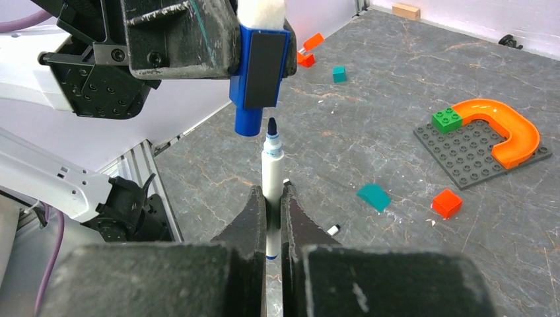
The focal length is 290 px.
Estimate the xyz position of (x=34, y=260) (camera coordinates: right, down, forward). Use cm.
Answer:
(-52.6, 21.8, 61.0)

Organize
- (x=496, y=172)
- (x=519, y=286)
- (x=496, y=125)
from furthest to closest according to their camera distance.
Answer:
1. (x=496, y=125)
2. (x=496, y=172)
3. (x=519, y=286)

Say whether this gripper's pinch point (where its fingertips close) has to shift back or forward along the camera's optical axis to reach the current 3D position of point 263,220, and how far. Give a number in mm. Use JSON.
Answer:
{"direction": "back", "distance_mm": 50}

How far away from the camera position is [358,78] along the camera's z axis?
617 mm

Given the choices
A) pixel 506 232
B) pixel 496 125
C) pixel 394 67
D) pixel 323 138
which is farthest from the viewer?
pixel 394 67

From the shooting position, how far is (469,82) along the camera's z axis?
0.51 metres

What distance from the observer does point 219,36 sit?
79mm

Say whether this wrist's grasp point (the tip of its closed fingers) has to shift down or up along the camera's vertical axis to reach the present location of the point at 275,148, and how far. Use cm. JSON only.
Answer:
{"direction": "up", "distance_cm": 2.1}

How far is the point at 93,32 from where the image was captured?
8.33 inches

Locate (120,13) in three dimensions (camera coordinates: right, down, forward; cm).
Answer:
(-7.8, -7.2, 13.9)

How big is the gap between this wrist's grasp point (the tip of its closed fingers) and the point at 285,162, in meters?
0.40

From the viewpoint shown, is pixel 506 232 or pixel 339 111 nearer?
pixel 506 232

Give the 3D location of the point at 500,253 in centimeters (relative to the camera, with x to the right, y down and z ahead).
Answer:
(27.0, 11.5, 34.3)

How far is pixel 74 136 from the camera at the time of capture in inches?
25.92

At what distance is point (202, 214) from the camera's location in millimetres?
535

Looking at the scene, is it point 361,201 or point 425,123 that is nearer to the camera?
point 361,201

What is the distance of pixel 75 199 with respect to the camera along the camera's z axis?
1.280ft

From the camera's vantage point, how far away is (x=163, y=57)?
134mm

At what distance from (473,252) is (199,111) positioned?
68.0cm

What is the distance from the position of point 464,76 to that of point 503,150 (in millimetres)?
194

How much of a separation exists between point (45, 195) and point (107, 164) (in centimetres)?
39.1

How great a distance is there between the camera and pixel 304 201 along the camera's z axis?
0.48m

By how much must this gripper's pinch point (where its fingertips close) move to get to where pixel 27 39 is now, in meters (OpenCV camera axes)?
(-0.201, -0.113, 0.079)

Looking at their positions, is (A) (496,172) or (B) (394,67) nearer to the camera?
(A) (496,172)

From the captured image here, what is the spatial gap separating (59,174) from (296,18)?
655 mm

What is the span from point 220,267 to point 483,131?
0.52m

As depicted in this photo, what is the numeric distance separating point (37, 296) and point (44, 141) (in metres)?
0.32
